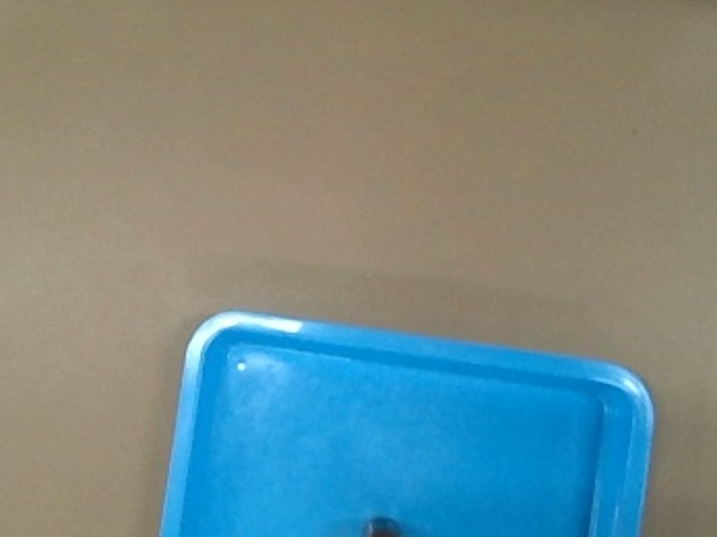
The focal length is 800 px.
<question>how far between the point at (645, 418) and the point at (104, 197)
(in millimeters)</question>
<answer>approx. 431 millimeters</answer>
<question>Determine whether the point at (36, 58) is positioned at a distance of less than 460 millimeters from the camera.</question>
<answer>no</answer>
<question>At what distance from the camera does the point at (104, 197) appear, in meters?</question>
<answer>approx. 0.615 meters</answer>
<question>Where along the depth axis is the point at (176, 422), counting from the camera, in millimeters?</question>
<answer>approx. 572 millimeters</answer>
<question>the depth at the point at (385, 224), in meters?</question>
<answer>approx. 0.616 meters</answer>
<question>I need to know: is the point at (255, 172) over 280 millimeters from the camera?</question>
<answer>yes</answer>
